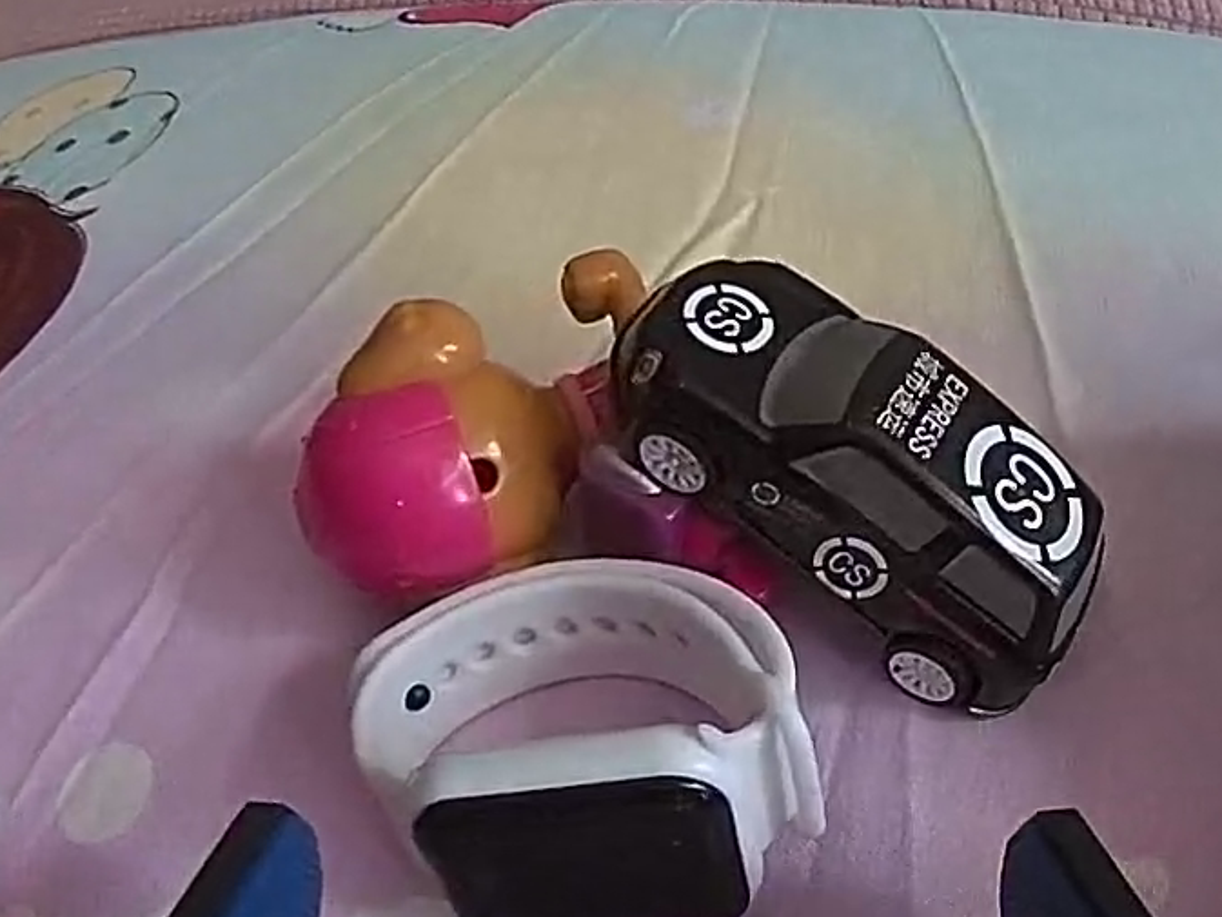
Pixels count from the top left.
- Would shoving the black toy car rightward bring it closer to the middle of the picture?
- no
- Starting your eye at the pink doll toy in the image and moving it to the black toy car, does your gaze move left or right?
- right
